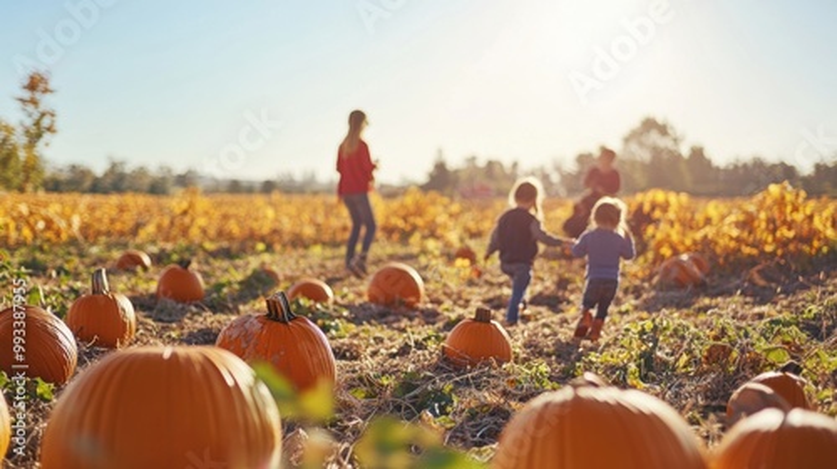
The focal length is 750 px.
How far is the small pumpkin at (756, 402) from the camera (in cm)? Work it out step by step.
Edge pixels: (727, 422), (790, 405)
Real size: about 24.3 cm
Size in the image = sqrt((790 - 727)^2 + (422 - 405)^2) = 65 px
Depth = focal length * real size / size in the image = 750 * 24.3 / 65 = 280.4 cm
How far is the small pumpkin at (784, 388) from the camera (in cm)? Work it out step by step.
Edge pixels: (759, 374), (811, 407)
Real size: about 26.1 cm
Size in the image = sqrt((811 - 759)^2 + (407 - 374)^2) = 62 px
Depth = focal length * real size / size in the image = 750 * 26.1 / 62 = 315.7 cm
